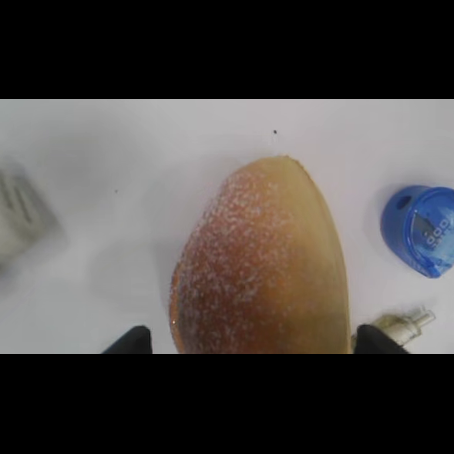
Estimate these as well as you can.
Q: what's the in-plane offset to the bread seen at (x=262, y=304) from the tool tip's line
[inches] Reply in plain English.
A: Needs 0 inches right and 1 inch up to point at the bread seen at (x=262, y=304).
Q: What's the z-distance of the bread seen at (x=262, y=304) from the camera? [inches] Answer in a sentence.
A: I'd estimate 4 inches.
